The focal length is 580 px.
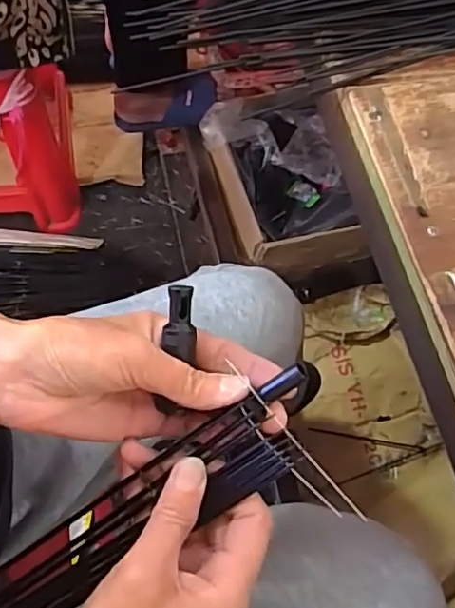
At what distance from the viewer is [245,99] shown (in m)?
1.04

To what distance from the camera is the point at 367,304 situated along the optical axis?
1155 mm

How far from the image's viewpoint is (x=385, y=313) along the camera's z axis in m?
1.15

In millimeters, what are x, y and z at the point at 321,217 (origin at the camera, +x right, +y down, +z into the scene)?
(157, -154, 1030)

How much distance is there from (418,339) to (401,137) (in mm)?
154

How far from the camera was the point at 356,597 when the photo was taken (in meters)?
0.40

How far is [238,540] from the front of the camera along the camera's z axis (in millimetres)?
286

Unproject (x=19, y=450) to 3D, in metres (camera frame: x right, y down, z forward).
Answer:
(-0.163, 0.112, 0.436)

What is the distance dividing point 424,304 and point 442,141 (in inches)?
5.35

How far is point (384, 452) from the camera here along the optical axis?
1088 millimetres

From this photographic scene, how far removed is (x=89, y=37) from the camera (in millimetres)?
1220

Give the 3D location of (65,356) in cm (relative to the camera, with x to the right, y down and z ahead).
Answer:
(-7.9, 2.4, 27.0)

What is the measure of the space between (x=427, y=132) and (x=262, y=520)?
1.054 feet

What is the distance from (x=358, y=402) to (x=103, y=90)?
874mm

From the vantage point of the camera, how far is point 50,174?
42.49 inches

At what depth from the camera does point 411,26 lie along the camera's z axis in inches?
18.89

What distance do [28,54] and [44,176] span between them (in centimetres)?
34.3

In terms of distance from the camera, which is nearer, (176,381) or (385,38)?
(176,381)

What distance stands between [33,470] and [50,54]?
1.867 feet

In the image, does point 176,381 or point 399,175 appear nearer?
point 176,381
